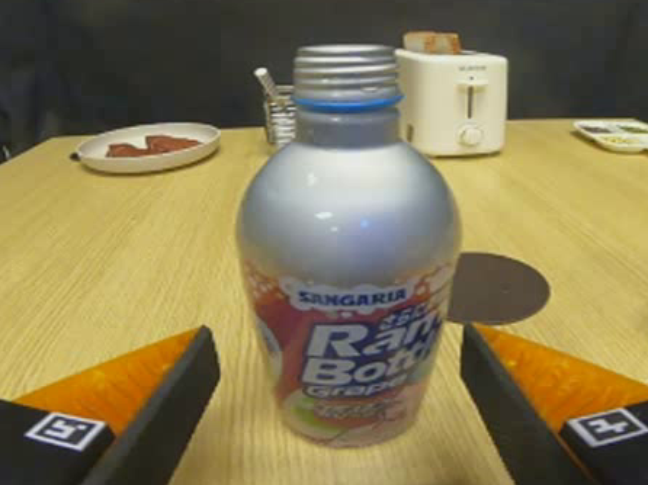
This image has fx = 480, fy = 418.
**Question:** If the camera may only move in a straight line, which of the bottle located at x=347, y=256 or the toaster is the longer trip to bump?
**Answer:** the toaster

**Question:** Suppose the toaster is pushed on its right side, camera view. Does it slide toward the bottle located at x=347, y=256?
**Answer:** yes

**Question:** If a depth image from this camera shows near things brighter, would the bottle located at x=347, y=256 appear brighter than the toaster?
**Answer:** yes

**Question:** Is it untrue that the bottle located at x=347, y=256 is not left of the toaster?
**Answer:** yes

